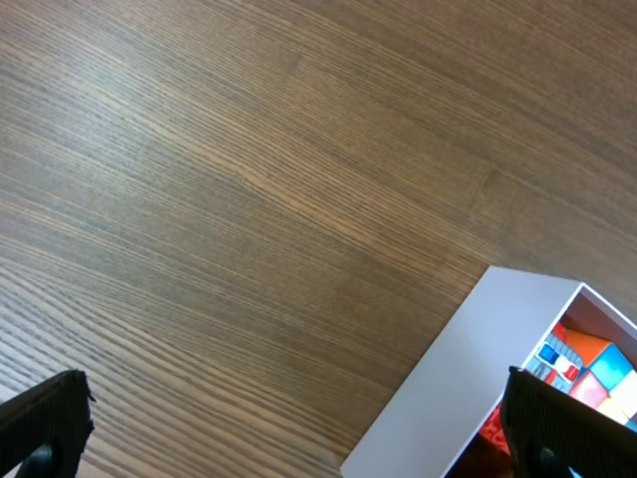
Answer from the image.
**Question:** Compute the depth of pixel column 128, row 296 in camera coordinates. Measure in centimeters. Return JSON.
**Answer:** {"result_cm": 28.8}

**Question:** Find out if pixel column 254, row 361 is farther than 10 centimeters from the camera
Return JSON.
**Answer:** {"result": true}

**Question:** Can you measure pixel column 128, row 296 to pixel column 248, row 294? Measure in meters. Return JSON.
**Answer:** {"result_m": 0.082}

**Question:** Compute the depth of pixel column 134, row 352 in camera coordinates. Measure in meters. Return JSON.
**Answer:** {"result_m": 0.290}

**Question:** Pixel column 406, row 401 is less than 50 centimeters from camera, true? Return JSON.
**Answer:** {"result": true}

